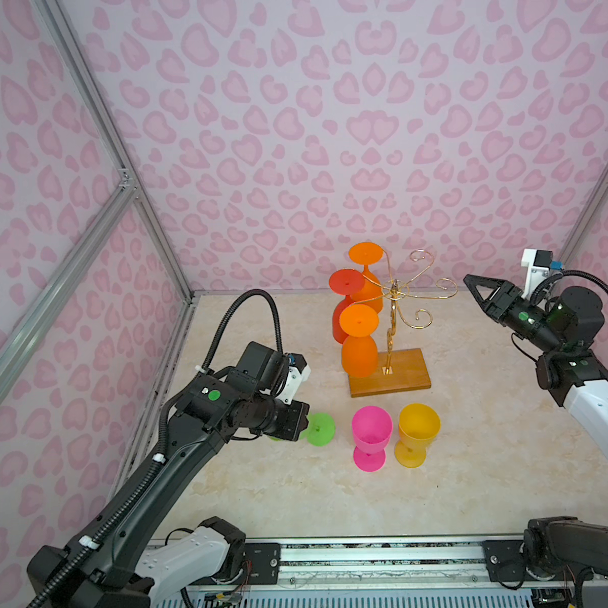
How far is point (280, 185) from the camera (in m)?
0.990
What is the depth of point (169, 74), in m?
0.796
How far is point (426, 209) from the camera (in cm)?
104.7
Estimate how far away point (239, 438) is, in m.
0.610
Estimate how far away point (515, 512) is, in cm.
81.1
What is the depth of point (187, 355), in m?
1.081
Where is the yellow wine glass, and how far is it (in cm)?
(418, 426), 82.9 cm
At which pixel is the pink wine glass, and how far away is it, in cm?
(371, 425), 82.0 cm
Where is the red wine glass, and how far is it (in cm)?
(348, 282), 77.8 cm
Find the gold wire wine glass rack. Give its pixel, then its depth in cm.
(395, 292), 78.8 cm
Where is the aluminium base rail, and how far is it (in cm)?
(428, 569), 74.5 cm
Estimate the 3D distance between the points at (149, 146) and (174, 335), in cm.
54.0
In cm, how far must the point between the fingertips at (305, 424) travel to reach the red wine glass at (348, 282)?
29.4
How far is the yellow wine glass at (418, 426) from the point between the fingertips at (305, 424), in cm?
25.8
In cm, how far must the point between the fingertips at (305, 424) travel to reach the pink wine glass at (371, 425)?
16.2
